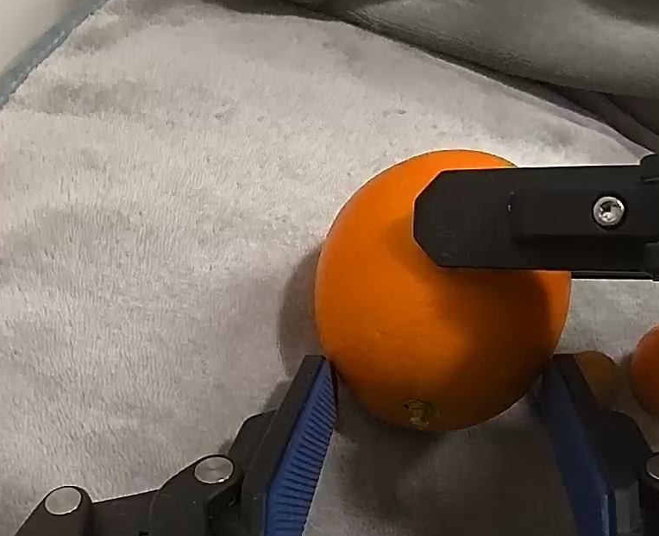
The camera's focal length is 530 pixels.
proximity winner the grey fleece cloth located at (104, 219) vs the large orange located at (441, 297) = the large orange
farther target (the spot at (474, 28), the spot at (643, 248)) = the spot at (474, 28)
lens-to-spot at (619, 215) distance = 7.4 cm
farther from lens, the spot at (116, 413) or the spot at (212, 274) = the spot at (212, 274)
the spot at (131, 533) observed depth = 7.5 cm
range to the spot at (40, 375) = 11.5 cm
